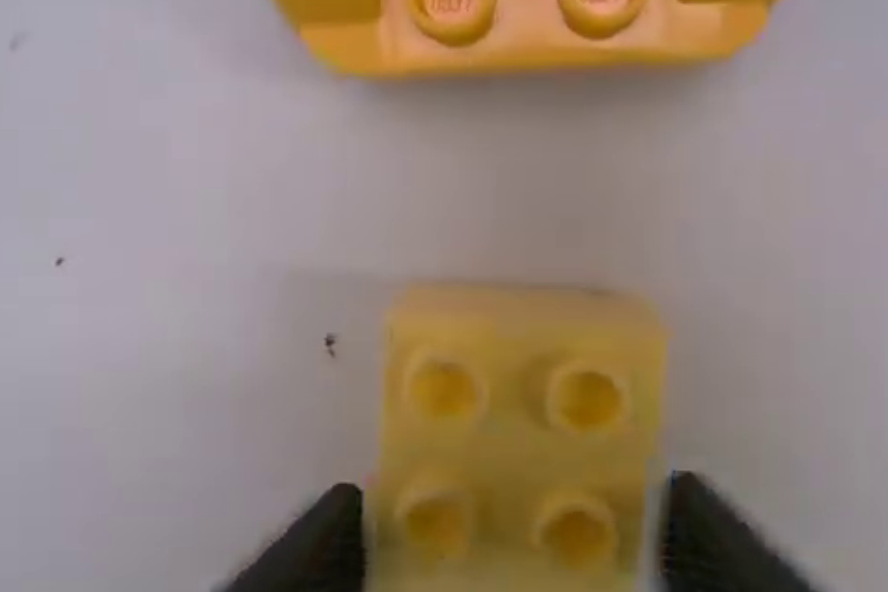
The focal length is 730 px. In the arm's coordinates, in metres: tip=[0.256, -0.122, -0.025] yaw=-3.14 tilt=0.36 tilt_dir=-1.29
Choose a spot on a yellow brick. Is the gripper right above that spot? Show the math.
Yellow brick: pixel (525, 454)
Where the gripper would land: (516, 520)
Error right in the picture ≈ 0.002 m
Error up in the picture ≈ 0.012 m
Picture right, in the arm's axes = (cos(yaw), sin(yaw)) = (cos(-3.14), sin(-3.14)) = (-1.000, -0.002)
Picture up, in the arm's axes = (-sin(yaw), cos(yaw)) = (0.002, -1.000)
Move = error right * picture right + error up * picture up = 0.002 * (-1.000, -0.002) + 0.012 * (0.002, -1.000) = (-0.002, -0.012) m
Goal = tip + move = (0.256, -0.122) + (-0.002, -0.012) = (0.254, -0.134) m
Distance to move = sqrt((-0.002)^2 + (-0.012)^2) = 0.012 m
Lined up (within 0.02 m)? 0.012 < 0.02, so yes
